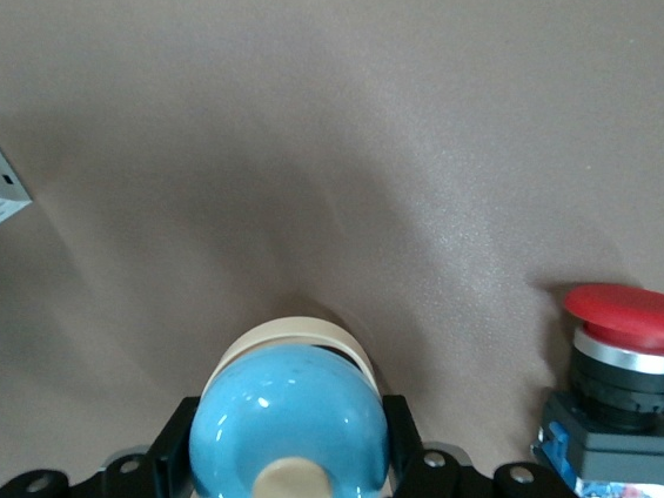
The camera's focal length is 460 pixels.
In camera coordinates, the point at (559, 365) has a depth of 0.16 m.
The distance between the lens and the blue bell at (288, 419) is 0.12 m.
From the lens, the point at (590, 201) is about 0.15 m away.
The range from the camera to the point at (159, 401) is 0.16 m.
